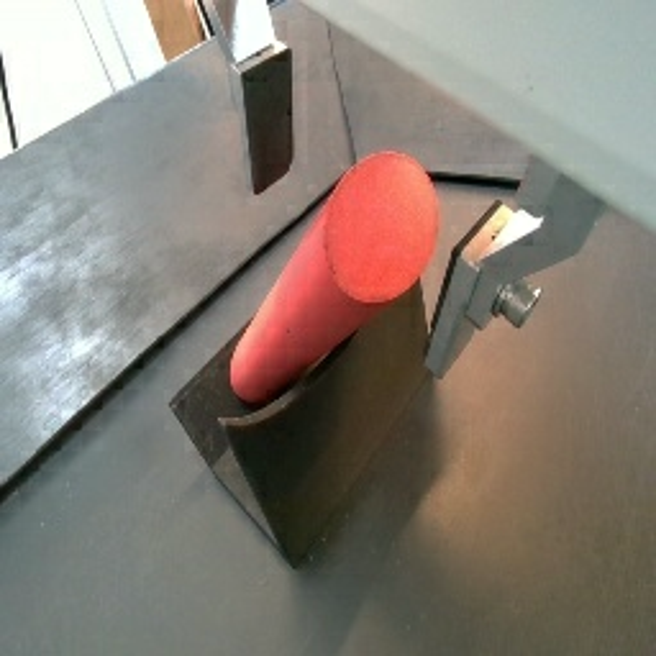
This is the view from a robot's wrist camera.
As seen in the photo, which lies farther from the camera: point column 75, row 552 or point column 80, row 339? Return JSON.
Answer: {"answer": "point column 80, row 339"}
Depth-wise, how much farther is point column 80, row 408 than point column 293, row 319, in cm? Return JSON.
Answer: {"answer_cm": 17.1}
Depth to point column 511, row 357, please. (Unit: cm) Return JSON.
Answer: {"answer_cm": 22.7}
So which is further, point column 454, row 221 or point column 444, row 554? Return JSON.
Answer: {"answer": "point column 454, row 221"}
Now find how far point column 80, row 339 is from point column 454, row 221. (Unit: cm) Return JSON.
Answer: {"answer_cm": 32.6}
